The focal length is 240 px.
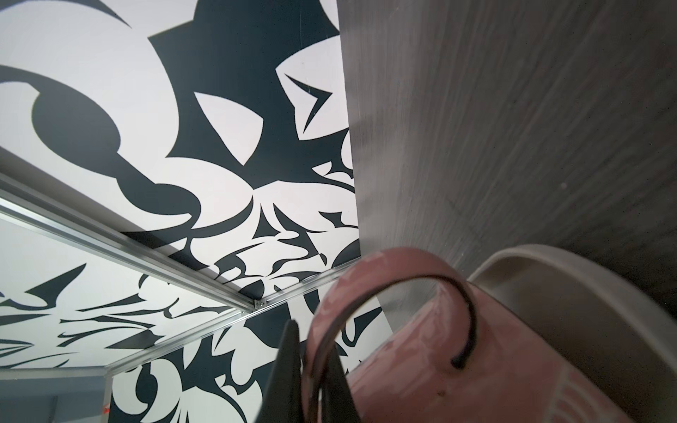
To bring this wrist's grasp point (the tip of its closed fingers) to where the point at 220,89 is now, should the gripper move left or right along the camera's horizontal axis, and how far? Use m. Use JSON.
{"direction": "left", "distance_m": 0.118}

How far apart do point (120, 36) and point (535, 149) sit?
0.321 m

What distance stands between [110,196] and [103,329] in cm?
47.9

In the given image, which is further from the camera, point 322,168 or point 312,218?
point 312,218

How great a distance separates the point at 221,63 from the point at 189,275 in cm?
42.1

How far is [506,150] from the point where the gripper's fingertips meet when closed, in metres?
0.107

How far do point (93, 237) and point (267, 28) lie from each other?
354mm

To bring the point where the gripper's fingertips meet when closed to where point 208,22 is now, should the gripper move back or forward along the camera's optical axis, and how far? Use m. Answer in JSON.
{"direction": "forward", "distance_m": 0.134}

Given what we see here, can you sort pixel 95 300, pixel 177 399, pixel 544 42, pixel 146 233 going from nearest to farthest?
pixel 544 42 → pixel 146 233 → pixel 95 300 → pixel 177 399

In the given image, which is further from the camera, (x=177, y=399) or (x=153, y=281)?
(x=177, y=399)

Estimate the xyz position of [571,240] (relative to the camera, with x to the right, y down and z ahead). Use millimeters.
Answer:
(89, 9, 85)

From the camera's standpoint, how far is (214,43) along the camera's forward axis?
0.792 feet

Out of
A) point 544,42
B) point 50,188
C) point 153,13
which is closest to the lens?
point 544,42

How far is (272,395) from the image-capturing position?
59 mm

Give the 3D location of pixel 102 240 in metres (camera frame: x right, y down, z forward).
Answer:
(-0.326, 0.036, 0.350)

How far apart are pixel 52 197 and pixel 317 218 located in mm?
419

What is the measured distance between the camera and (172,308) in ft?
2.128

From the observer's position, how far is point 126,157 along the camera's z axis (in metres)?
0.304

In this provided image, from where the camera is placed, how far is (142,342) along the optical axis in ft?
2.472

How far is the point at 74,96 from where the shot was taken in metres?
0.240

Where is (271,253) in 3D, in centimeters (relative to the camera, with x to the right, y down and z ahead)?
(-13.3, 9.5, 60.7)

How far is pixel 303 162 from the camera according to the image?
0.403 metres

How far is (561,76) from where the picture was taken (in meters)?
0.070

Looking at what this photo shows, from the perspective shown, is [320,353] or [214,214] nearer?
[320,353]

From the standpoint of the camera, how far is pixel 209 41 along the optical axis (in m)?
0.239

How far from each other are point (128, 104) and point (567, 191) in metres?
0.363

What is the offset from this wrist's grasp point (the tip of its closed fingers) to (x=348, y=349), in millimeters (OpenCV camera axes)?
(77, 337, 629)
